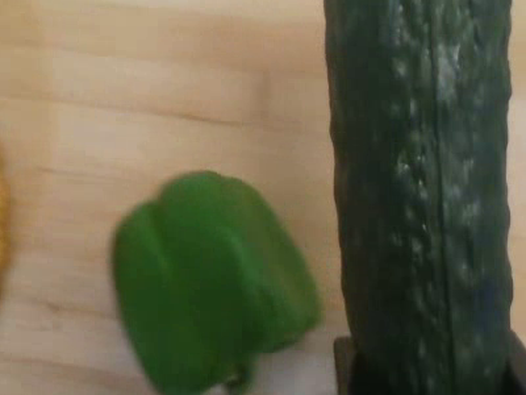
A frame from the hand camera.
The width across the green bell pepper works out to 76 millimetres.
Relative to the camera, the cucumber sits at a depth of 145 millimetres.
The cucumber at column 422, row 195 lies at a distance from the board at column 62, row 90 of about 256 millimetres.
